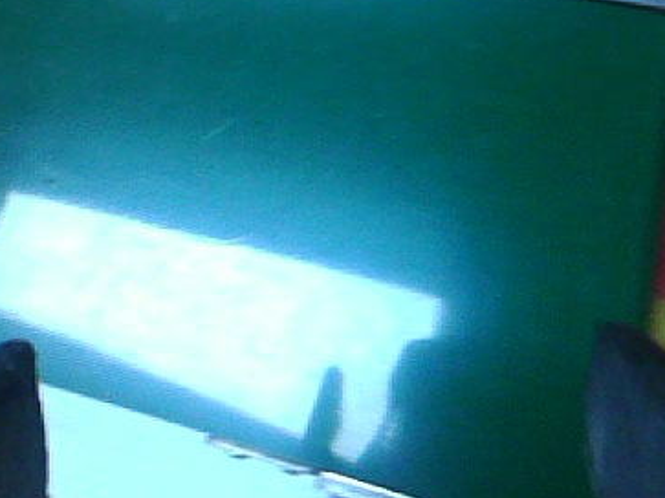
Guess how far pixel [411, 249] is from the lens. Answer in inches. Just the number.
10.1
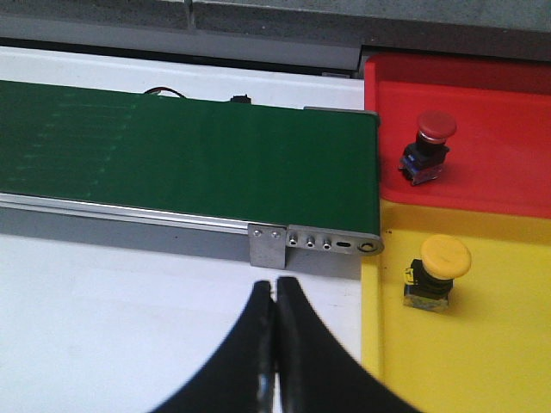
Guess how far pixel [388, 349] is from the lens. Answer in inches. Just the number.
14.0
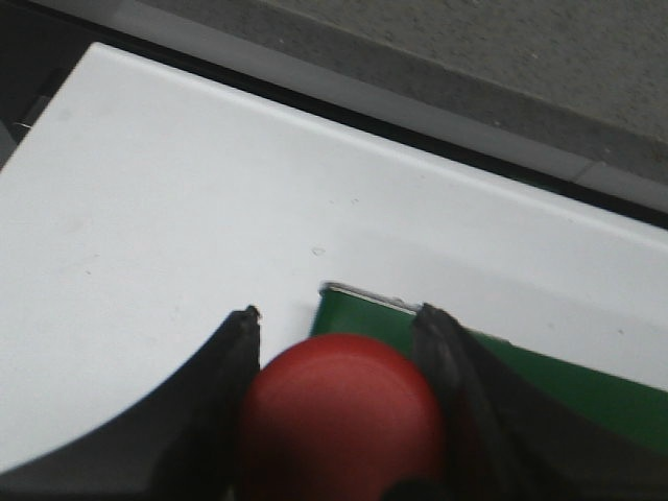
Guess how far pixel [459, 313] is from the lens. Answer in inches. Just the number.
14.5
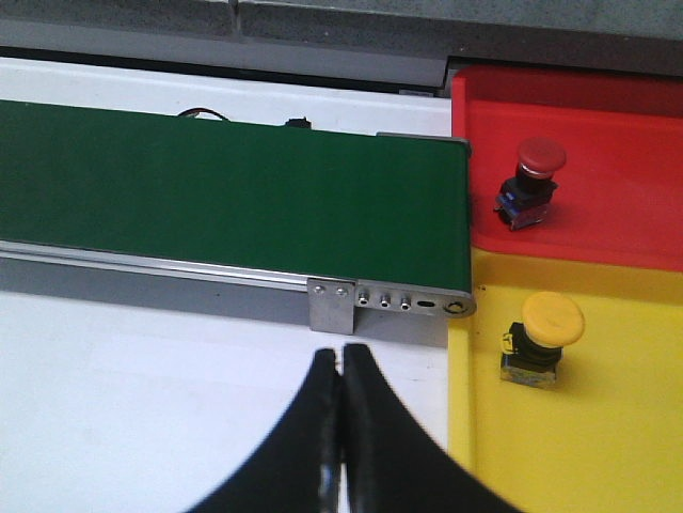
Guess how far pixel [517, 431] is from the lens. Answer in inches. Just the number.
14.0
